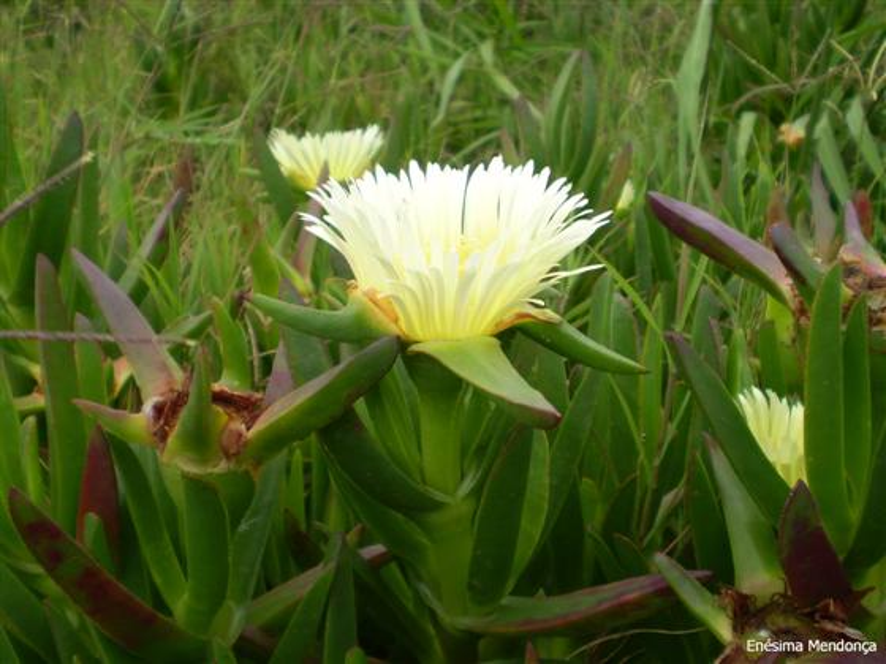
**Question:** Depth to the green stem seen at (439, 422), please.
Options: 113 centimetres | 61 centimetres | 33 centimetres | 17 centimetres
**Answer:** 61 centimetres

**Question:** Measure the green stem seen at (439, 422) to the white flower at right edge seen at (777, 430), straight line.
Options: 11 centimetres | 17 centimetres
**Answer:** 11 centimetres

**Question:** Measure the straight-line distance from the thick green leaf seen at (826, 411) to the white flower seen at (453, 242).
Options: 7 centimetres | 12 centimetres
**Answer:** 12 centimetres

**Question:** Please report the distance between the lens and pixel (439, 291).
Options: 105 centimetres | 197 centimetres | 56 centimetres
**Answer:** 56 centimetres

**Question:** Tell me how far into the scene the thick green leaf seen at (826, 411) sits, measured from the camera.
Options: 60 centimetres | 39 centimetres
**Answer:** 60 centimetres

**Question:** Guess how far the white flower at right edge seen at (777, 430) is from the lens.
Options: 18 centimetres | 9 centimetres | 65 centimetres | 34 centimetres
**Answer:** 65 centimetres

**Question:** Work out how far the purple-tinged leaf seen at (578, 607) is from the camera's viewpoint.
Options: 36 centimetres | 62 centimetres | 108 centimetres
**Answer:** 62 centimetres

